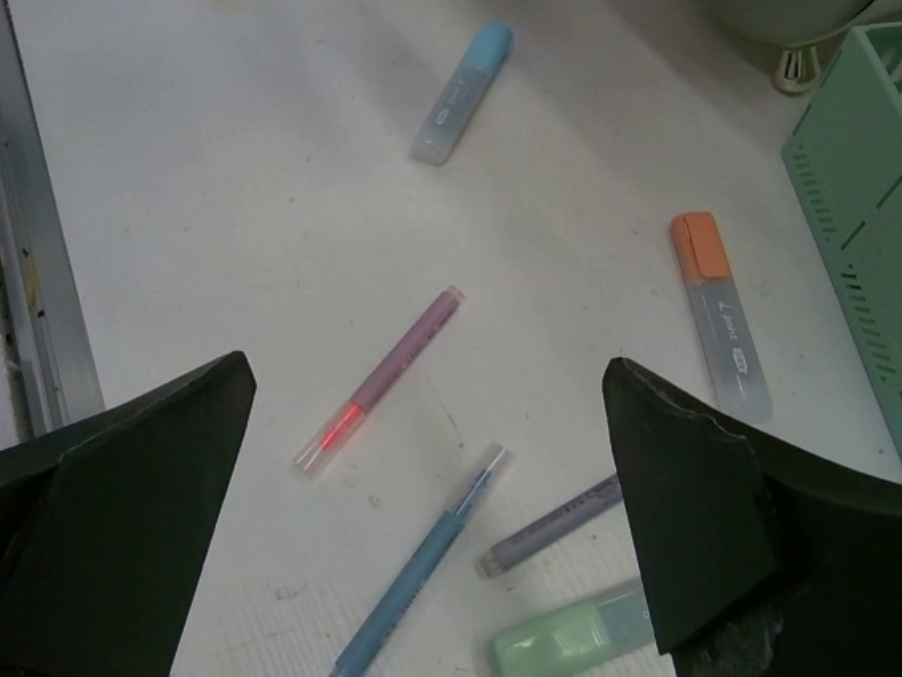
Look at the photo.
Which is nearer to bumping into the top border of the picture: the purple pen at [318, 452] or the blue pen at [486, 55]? The blue pen.
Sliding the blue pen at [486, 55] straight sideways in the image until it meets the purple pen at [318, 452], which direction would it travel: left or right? Left.
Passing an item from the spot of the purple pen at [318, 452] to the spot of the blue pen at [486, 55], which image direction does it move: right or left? Right.
